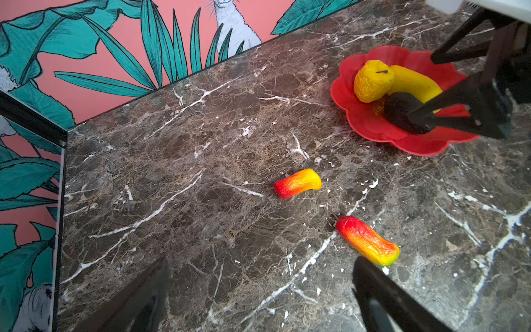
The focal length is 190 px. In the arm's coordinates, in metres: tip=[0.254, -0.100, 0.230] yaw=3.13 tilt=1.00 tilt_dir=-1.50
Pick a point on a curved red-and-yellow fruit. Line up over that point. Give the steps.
Curved red-and-yellow fruit: at (297, 183)
Where the gripper would land: (276, 274)
Offset right in the image ≈ 0.043 m
Offset up in the image ≈ 0.126 m
Image right, in the arm's axes = (cos(yaw), sin(yaw)) = (cos(3.13), sin(3.13)) = (-1.000, 0.012)
Image up, in the arm's axes = (-sin(yaw), cos(yaw)) = (-0.012, -1.000)
Move = offset right × image right + offset up × image up = 0.043 × (-1.000, 0.012) + 0.126 × (-0.012, -1.000) = (-0.045, -0.125) m
Target = tip + move = (0.254, -0.100) + (-0.045, -0.125) = (0.209, -0.225) m
Length of the move = √((-0.045)² + (-0.125)²) = 0.133 m
Lined up already (within 0.02 m)? 0.133 ≥ 0.02, so no
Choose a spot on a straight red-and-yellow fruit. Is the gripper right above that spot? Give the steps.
Straight red-and-yellow fruit: at (367, 240)
Where the gripper would land: (276, 274)
Offset right in the image ≈ 0.132 m
Offset up in the image ≈ 0.038 m
Image right, in the arm's axes = (cos(yaw), sin(yaw)) = (cos(3.13), sin(3.13)) = (-1.000, 0.012)
Image up, in the arm's axes = (-sin(yaw), cos(yaw)) = (-0.012, -1.000)
Move = offset right × image right + offset up × image up = 0.132 × (-1.000, 0.012) + 0.038 × (-0.012, -1.000) = (-0.132, -0.036) m
Target = tip + move = (0.254, -0.100) + (-0.132, -0.036) = (0.122, -0.136) m
Length of the move = √((-0.132)² + (-0.036)²) = 0.137 m
Lined up (within 0.02 m)? 0.137 ≥ 0.02, so no
